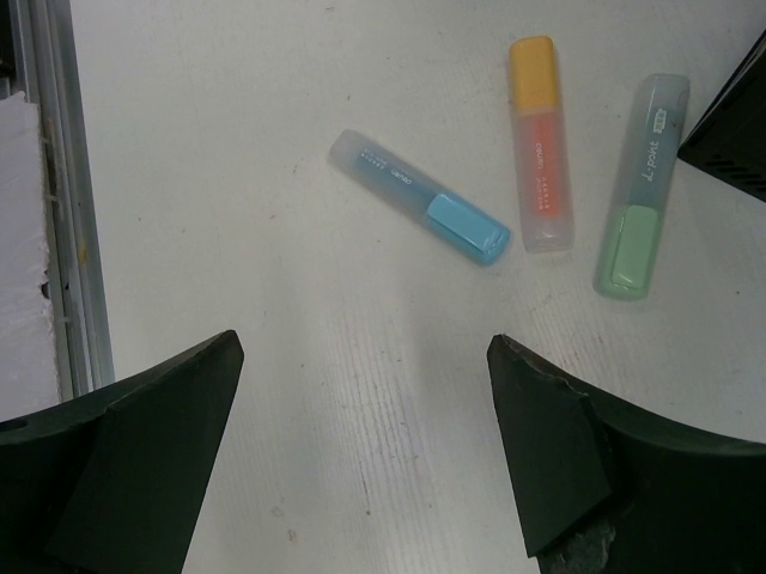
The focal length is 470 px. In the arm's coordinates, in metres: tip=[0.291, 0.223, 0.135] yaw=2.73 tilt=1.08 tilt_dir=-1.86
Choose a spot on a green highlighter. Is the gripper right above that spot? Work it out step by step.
Green highlighter: at (634, 226)
Going straight down, the gripper lands at: (418, 360)
Offset right in the image ≈ 0.111 m
Offset up in the image ≈ 0.064 m
Image right, in the arm's axes = (cos(yaw), sin(yaw)) = (cos(2.73), sin(2.73)) = (-0.916, 0.400)
Image up, in the arm's axes = (-sin(yaw), cos(yaw)) = (-0.400, -0.916)
Move = offset right · image right + offset up · image up = 0.111 · (-0.916, 0.400) + 0.064 · (-0.400, -0.916) = (-0.127, -0.014) m
Target = tip + move = (0.291, 0.223) + (-0.127, -0.014) = (0.164, 0.209) m
Length of the move = √((-0.127)² + (-0.014)²) = 0.128 m
Lined up (within 0.02 m)? 0.128 ≥ 0.02, so no
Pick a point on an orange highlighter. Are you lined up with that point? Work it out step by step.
Orange highlighter: at (539, 118)
Going straight down, the gripper lands at: (418, 360)
Offset right in the image ≈ 0.069 m
Offset up in the image ≈ 0.125 m
Image right, in the arm's axes = (cos(yaw), sin(yaw)) = (cos(2.73), sin(2.73)) = (-0.916, 0.400)
Image up, in the arm's axes = (-sin(yaw), cos(yaw)) = (-0.400, -0.916)
Move = offset right · image right + offset up · image up = 0.069 · (-0.916, 0.400) + 0.125 · (-0.400, -0.916) = (-0.113, -0.087) m
Target = tip + move = (0.291, 0.223) + (-0.113, -0.087) = (0.178, 0.136) m
Length of the move = √((-0.113)² + (-0.087)²) = 0.143 m
Lined up (within 0.02 m)? 0.143 ≥ 0.02, so no
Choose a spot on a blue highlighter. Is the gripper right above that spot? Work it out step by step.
Blue highlighter: at (459, 221)
Going straight down, the gripper lands at: (418, 360)
Offset right in the image ≈ 0.025 m
Offset up in the image ≈ 0.072 m
Image right, in the arm's axes = (cos(yaw), sin(yaw)) = (cos(2.73), sin(2.73)) = (-0.916, 0.400)
Image up, in the arm's axes = (-sin(yaw), cos(yaw)) = (-0.400, -0.916)
Move = offset right · image right + offset up · image up = 0.025 · (-0.916, 0.400) + 0.072 · (-0.400, -0.916) = (-0.052, -0.056) m
Target = tip + move = (0.291, 0.223) + (-0.052, -0.056) = (0.239, 0.167) m
Length of the move = √((-0.052)² + (-0.056)²) = 0.076 m
Lined up (within 0.02 m)? 0.076 ≥ 0.02, so no
